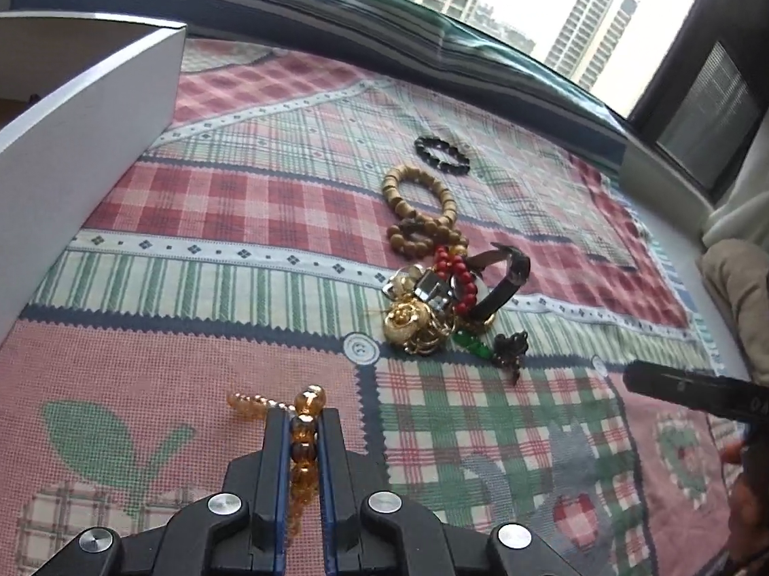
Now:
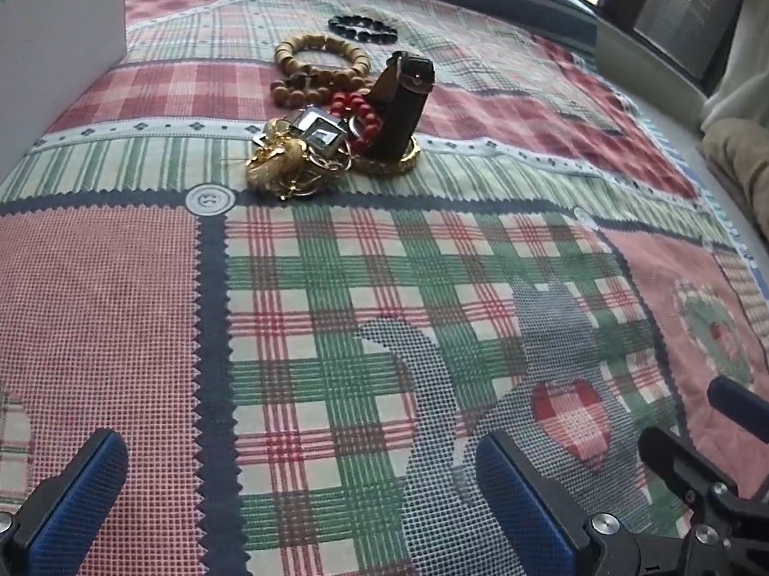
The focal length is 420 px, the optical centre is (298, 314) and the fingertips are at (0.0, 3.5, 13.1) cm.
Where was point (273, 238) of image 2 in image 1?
[407, 389]
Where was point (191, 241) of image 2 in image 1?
[353, 386]
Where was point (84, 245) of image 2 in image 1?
[274, 383]
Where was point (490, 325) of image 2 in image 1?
[534, 459]
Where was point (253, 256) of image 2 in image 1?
[396, 404]
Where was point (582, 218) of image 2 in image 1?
[598, 366]
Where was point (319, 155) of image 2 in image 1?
[437, 319]
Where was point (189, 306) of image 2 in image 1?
[360, 442]
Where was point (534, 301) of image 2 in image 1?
[561, 440]
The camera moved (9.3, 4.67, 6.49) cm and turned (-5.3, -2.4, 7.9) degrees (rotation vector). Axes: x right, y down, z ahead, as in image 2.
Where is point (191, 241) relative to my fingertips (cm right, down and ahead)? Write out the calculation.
Same point in image 1: (353, 386)
Lens distortion: small
Without the rotation = (353, 386) rotated by (5.3, 2.4, -7.9) degrees = (377, 338)
Disparity in x = 377 − 191 = 186 px
Pixels from centre = 377 − 298 = 79 px
Depth = (focal length × move right − pixels from centre × move ahead) ÷ disparity = (420 × 9.3 − 79 × 6.49) ÷ 186 = (3906 − 512.71) ÷ 186 = 3393.29 ÷ 186 = 18.2 cm
Right of the camera ≈ -4.8 cm
Down from the camera ≈ -3.3 cm
From the fingertips = (right, down, depth) − fingertips = (-4.8, -3.3, 18.2) − (0.0, 3.5, 13.1) = (-4.8, -6.8, 5.1) cm
Between the fingers? no
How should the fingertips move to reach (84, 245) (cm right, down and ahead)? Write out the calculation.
Same point in image 1: (274, 383)
Lens distortion: too large to triangulate
Estimated depth ≈ 16.4 cm
Right of the camera ≈ -9.3 cm
Down from the camera ≈ -3.0 cm
From the fingertips = (right, down, depth) − fingertips = (-9.3, -3.0, 16.4) − (0.0, 3.5, 13.1) = (-9.3, -6.5, 3.3) cm
Between the fingers? no
